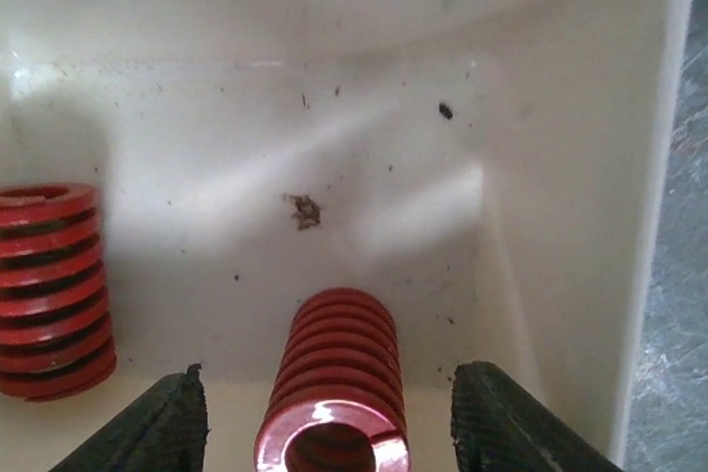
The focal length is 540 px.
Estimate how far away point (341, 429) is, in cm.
10.7
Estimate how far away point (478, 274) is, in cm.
14.2
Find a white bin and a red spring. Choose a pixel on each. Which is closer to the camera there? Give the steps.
White bin: pixel (147, 75), depth ≈ 14.1 cm
Red spring: pixel (331, 448), depth ≈ 10.7 cm
Depths: 10.7 < 14.1
Closer to the camera: red spring
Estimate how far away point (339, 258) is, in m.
0.145
